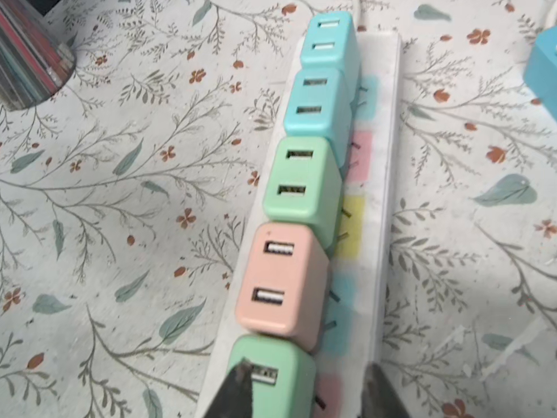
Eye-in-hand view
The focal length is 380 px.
<question>If a laser pointer held at the green plug put its dot on the white power strip, in which direction across the image was it shining, left or right?</question>
<answer>right</answer>
<question>If the green plug had been mistakenly moved to exactly where the white power strip is, which way would it need to go back in the image, left or right?</question>
<answer>left</answer>
<question>In top-left-origin pixel coordinates, is the y of the green plug minus the y of the white power strip positive or negative?</question>
<answer>positive</answer>
<question>To focus on the white power strip instead of the green plug, should a photographer set the lens farther or nearer?</question>
<answer>farther</answer>
